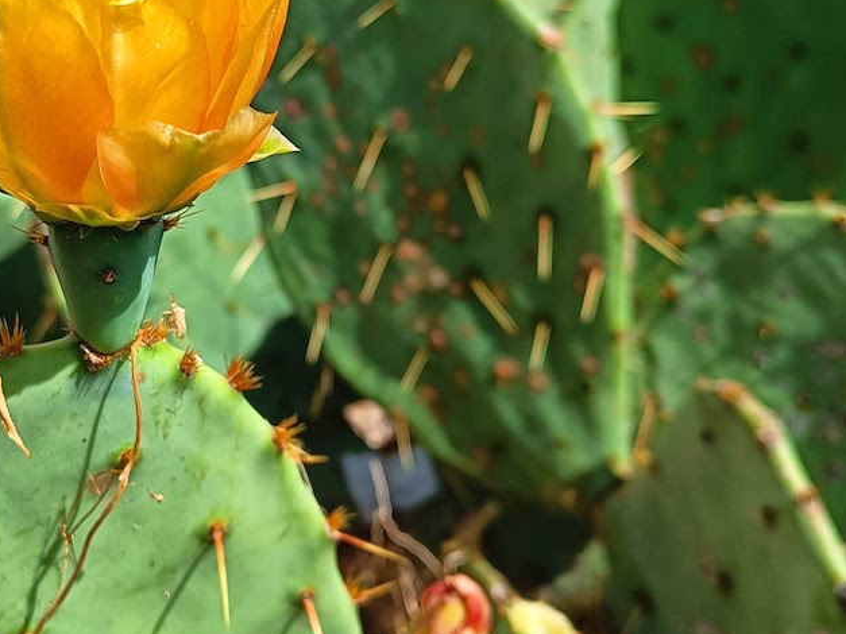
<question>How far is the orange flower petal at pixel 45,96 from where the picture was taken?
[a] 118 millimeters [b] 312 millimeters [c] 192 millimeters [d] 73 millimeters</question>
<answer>b</answer>
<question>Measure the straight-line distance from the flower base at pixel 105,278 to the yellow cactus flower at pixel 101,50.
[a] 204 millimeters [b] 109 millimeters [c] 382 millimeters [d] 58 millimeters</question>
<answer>d</answer>
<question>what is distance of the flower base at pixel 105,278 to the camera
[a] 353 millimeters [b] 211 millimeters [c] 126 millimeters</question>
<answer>a</answer>
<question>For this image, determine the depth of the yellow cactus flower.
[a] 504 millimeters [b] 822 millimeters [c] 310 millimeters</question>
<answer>c</answer>
